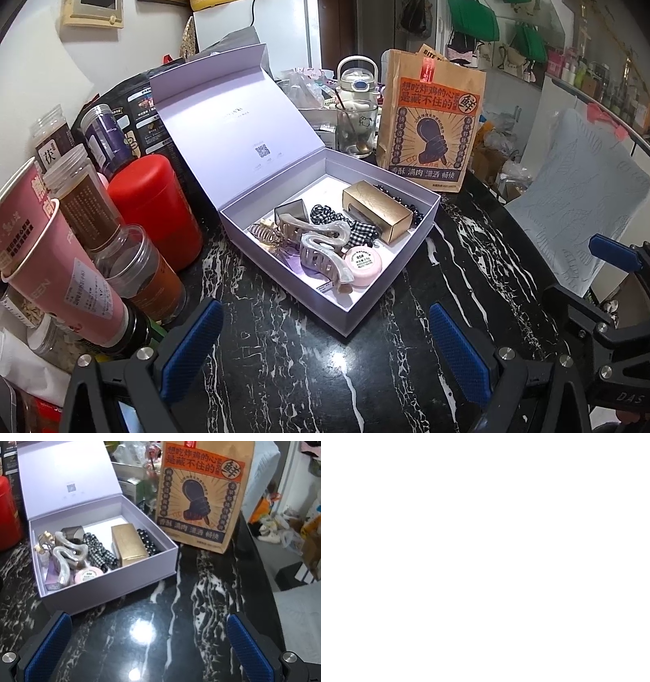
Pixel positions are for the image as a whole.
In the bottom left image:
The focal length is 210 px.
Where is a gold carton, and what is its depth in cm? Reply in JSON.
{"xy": [128, 544], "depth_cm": 35.9}
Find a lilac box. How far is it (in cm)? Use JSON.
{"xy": [120, 583], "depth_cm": 30.7}
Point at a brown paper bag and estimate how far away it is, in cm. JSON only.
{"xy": [203, 484], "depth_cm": 34.3}
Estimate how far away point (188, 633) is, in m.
0.279
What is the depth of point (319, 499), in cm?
145.1
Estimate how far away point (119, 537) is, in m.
0.375
